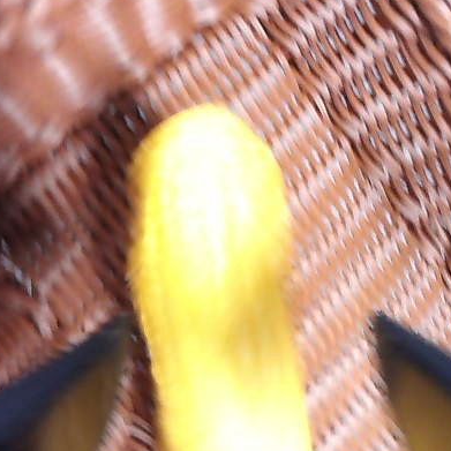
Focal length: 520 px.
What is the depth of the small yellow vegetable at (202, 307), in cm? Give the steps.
Real span ≈ 5.4 cm
Edges: (137, 314), (286, 299)
Span in pixels = sqrt((286 - 137)^2 + (314 - 299)^2) = 150 px
Depth = focal length * real span / span in pixels = 520 * 5.4 / 150 = 18.7 cm
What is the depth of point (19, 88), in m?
0.216
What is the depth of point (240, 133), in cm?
20.2
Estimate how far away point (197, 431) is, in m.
0.178
